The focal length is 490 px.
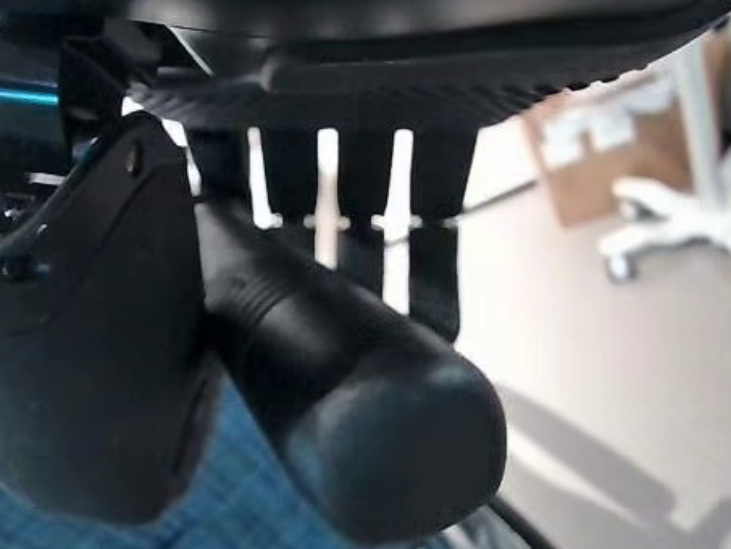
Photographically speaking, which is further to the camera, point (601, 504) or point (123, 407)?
point (601, 504)

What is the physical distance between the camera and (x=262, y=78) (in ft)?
0.215

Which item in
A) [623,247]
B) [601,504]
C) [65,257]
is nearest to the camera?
[65,257]

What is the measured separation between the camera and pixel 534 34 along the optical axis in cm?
6.5

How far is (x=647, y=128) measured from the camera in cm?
129.4

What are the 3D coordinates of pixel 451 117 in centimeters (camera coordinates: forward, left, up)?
(8.2, -1.3, 2.5)

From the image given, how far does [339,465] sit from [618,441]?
3.296 ft

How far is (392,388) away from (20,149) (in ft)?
0.185

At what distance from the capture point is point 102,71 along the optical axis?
0.198 feet

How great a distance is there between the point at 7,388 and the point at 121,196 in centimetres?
3.0

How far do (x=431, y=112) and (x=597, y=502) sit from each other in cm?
95.7

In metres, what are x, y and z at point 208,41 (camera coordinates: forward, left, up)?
(0.060, 0.020, 0.029)

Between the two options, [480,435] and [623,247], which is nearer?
[480,435]

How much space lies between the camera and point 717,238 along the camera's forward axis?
43.07 inches

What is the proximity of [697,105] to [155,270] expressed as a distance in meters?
1.300

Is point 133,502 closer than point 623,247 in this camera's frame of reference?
Yes

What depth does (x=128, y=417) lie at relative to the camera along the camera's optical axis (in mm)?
70

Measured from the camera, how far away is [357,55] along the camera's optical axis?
0.207ft

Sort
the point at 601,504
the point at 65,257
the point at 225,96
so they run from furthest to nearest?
the point at 601,504, the point at 225,96, the point at 65,257

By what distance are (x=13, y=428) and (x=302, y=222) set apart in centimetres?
7.8

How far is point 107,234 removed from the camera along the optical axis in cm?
6.0

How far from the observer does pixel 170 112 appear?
0.263 feet

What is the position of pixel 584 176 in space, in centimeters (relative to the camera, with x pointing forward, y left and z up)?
(137.9, -57.3, 25.7)
